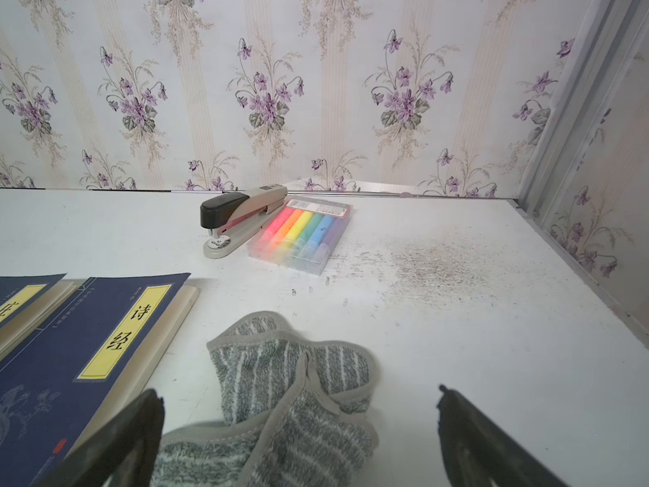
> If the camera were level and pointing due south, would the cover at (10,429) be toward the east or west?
east
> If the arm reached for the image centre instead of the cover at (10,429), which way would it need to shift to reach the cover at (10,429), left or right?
left
